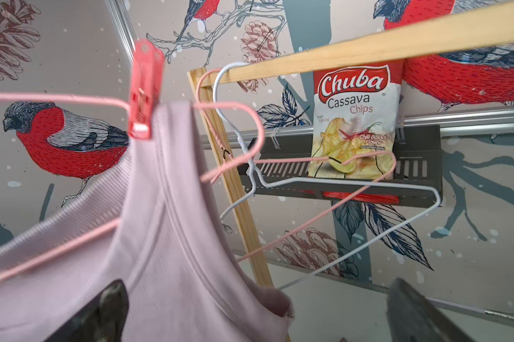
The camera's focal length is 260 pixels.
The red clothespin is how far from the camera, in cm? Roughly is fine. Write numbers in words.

Seventeen centimetres

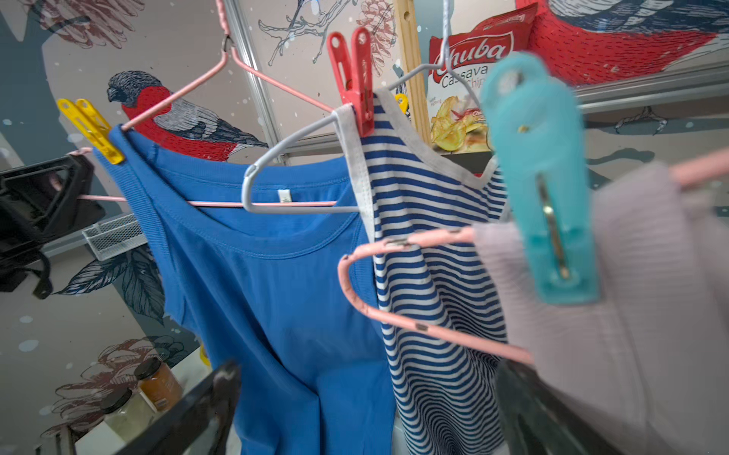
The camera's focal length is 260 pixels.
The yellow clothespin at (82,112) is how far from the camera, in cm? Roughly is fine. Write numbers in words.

Twenty-two centimetres

